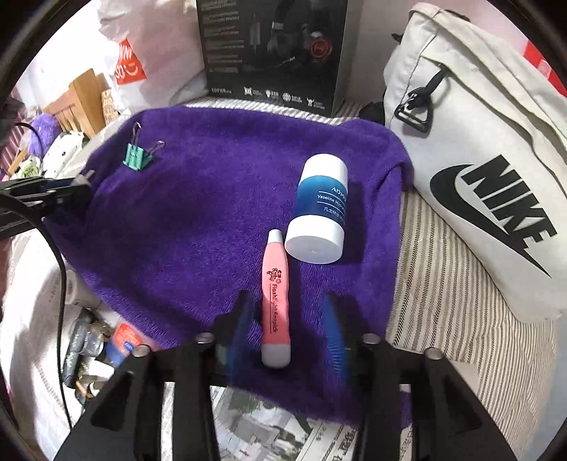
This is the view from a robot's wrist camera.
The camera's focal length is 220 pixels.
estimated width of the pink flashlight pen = 1.5 cm
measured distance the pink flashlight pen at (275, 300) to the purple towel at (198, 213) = 9.7 cm
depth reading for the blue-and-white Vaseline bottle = 12.6 cm
